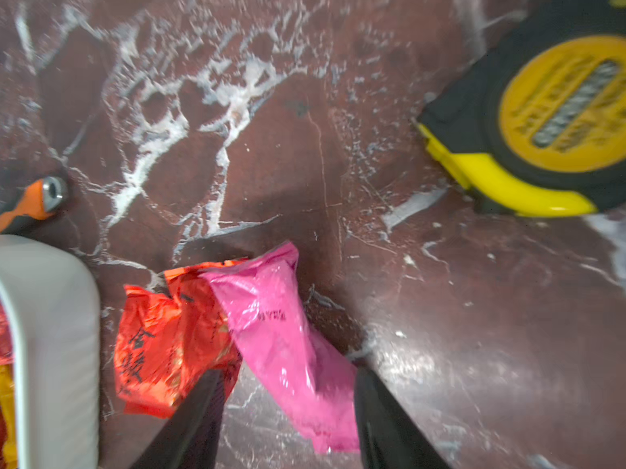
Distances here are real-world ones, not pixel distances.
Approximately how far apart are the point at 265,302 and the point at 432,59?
0.458 ft

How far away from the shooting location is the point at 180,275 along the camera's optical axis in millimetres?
166

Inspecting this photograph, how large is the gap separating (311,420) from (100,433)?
246 mm

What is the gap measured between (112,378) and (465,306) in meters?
0.286

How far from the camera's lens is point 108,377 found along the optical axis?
233mm

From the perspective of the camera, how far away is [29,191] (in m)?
0.209

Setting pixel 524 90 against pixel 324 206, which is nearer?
pixel 524 90

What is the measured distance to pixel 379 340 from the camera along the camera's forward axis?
0.538 feet

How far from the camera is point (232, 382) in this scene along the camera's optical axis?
167 mm

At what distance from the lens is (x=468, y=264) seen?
0.483 feet

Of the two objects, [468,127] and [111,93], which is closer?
[468,127]

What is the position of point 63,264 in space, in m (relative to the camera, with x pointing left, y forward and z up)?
(0.199, 0.197, -0.022)

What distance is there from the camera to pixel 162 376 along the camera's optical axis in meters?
0.177

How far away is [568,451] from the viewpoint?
5.84 inches

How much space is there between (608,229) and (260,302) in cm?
15.9

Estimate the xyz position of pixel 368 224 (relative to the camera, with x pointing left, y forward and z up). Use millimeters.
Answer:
(-30, 156, 6)

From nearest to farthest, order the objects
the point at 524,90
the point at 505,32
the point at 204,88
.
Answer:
the point at 524,90 < the point at 505,32 < the point at 204,88

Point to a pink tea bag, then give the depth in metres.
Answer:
(275,337), 0.135 metres
